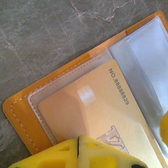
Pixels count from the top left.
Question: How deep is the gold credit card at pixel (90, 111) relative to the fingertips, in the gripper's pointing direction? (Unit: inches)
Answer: 0.5 in.

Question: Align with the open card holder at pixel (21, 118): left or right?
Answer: Left.

